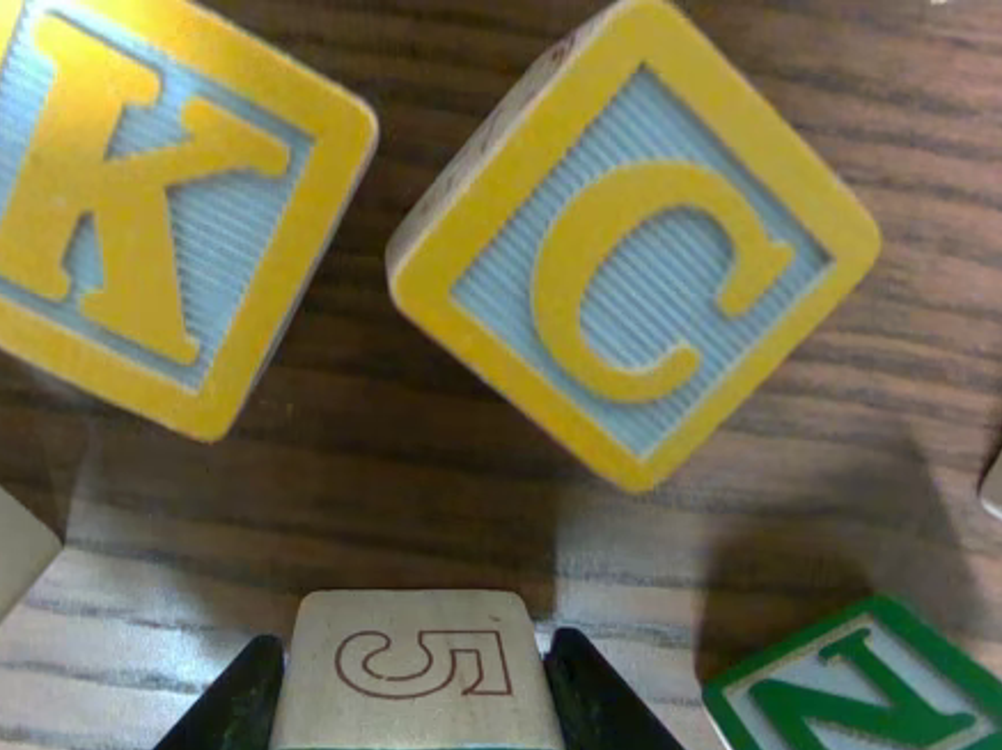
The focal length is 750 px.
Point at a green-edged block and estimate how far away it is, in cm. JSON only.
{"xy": [867, 721], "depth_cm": 8.8}
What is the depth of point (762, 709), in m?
0.097
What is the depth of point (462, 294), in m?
0.059
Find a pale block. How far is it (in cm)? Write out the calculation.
Location: (413, 735)
Edges: (278, 708), (553, 708)
Size in pixels = 553 - 278 = 275 px
Actual size ≈ 2.9 cm
Depth = focal length · actual size / size in pixels = 750 · 2.9 / 275 = 7.9 cm
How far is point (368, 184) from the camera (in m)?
0.086
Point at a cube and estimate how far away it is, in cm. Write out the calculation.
Location: (633, 244)
Edges: (491, 384), (765, 104)
Size in pixels = √((765 - 491)² + (384 - 104)²) = 392 px
Actual size ≈ 3.0 cm
Depth = focal length · actual size / size in pixels = 750 · 3.0 / 392 = 5.7 cm
